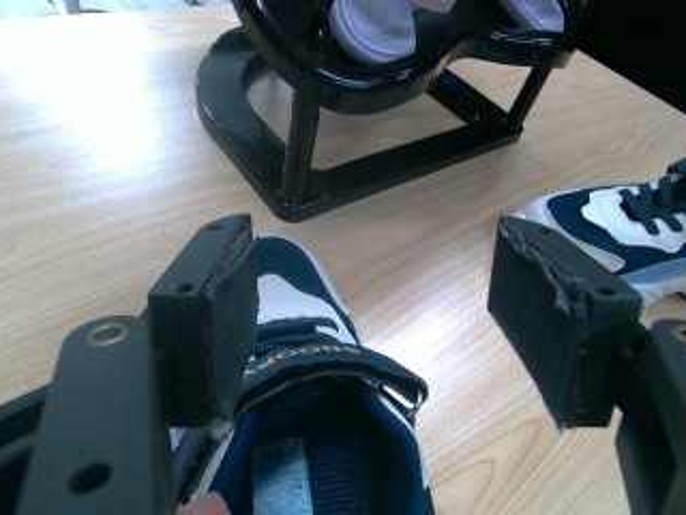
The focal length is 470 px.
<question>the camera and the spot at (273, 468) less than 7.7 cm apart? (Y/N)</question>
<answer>N</answer>
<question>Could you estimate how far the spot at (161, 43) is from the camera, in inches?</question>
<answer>About 16.7 in from the camera.</answer>
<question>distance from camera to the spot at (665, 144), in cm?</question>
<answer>50.3 cm or so.</answer>
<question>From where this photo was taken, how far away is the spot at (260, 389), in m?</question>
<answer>It's 0.131 m away.</answer>
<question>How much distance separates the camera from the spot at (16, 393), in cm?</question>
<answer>20.8 cm, roughly.</answer>
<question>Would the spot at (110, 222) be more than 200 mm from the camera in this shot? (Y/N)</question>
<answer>Y</answer>
